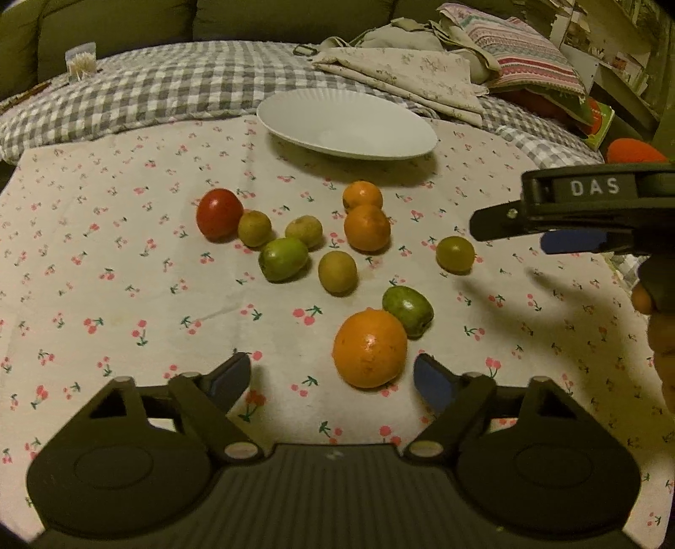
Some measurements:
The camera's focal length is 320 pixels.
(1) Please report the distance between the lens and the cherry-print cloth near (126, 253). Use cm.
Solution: 21.0
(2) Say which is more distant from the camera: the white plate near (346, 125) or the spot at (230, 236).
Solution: white plate near (346, 125)
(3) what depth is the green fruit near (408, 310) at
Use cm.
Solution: 18.7
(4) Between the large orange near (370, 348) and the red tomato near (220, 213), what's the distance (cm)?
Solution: 14.4
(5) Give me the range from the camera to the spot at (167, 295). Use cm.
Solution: 19.1
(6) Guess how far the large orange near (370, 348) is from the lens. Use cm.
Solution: 15.4
